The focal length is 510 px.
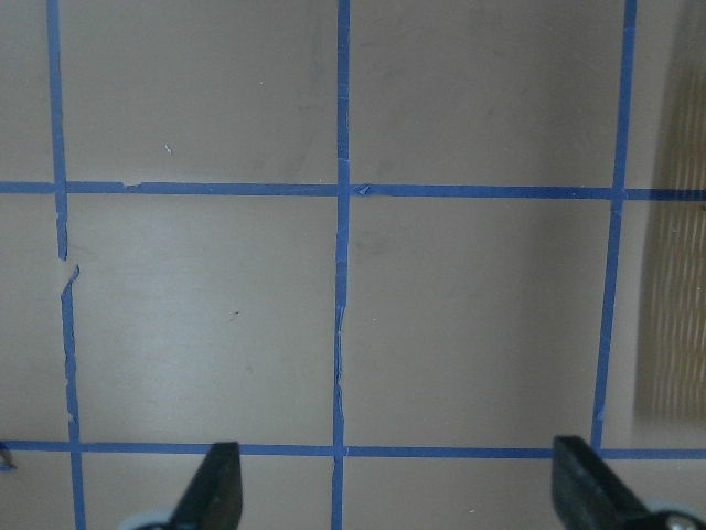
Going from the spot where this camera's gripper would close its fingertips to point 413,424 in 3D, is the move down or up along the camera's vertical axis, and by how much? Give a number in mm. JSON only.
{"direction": "down", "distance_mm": 91}

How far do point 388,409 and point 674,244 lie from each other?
11.59 inches

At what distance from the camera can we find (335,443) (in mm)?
476

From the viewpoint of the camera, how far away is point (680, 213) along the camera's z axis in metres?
0.446

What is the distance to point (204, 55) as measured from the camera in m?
0.426

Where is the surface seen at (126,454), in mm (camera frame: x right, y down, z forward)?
(-219, 181, 477)

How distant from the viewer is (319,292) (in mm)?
455

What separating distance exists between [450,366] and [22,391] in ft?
1.292

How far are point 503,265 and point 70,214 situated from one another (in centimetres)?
38.3

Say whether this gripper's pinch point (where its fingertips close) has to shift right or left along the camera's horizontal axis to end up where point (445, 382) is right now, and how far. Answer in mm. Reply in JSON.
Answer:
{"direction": "right", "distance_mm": 68}

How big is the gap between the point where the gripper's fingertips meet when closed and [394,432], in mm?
331

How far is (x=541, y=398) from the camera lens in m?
0.470

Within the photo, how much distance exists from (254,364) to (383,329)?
0.122 m

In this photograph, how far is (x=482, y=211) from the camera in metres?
0.446

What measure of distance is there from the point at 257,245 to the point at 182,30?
18.9 centimetres

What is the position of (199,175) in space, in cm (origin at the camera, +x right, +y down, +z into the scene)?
(-13.9, -7.5, 44.0)

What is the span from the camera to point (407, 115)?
0.433m

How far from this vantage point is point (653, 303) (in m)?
0.457

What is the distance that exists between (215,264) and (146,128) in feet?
0.424

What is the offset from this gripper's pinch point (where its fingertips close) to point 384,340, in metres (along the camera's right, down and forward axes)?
(0.012, 0.012, 0.302)

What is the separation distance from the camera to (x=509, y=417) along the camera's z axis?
473 mm

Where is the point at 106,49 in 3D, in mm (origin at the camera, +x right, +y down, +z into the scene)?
(-211, -177, 424)

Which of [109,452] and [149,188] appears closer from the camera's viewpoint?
[149,188]

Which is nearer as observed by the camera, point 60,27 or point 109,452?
point 60,27

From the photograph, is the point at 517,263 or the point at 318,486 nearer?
the point at 517,263
